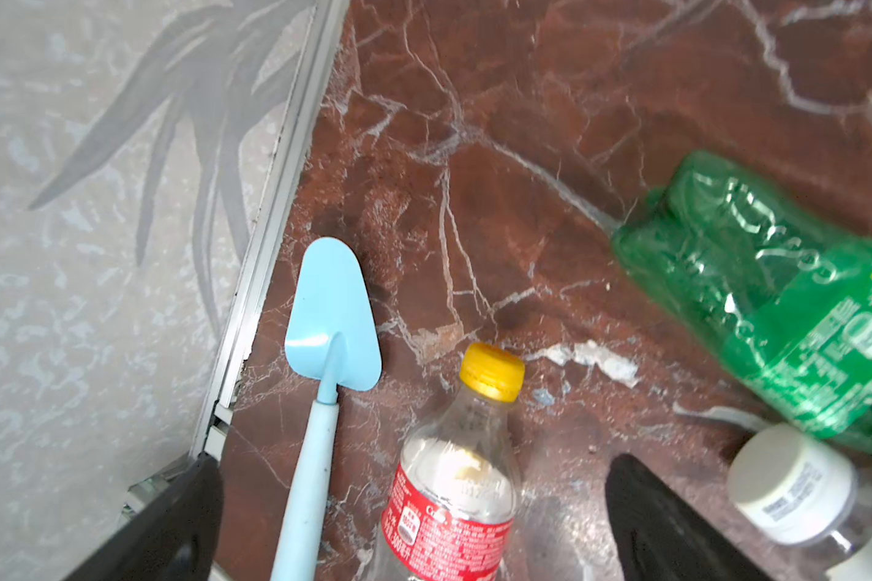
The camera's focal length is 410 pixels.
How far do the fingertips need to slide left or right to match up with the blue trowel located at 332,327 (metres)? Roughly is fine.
left 0.05 metres
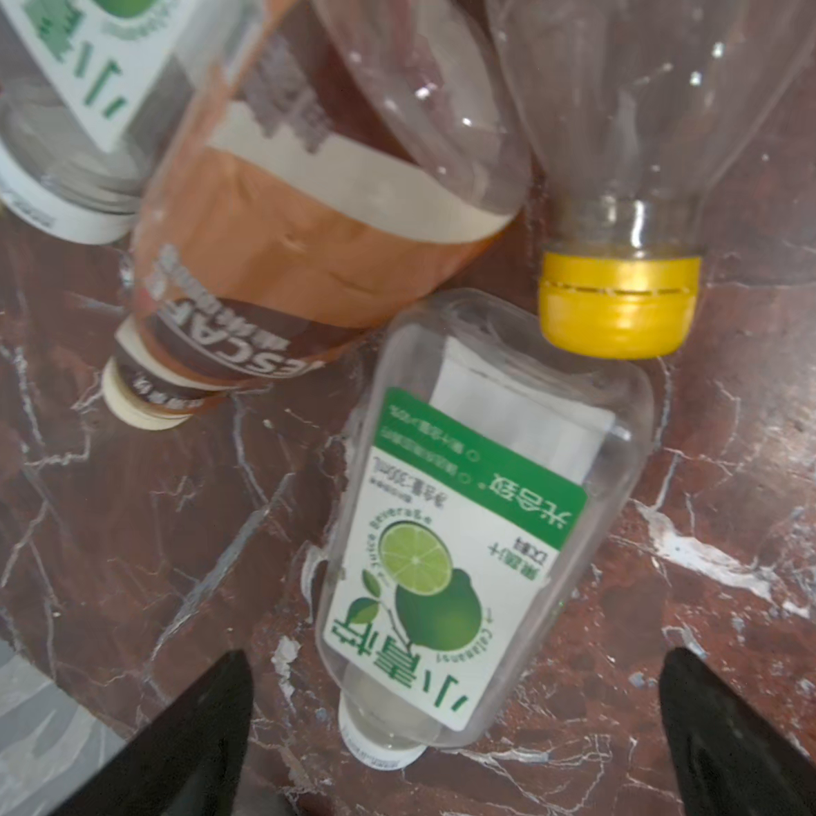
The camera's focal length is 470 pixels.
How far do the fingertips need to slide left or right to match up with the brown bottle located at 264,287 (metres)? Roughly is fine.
left 0.04 metres
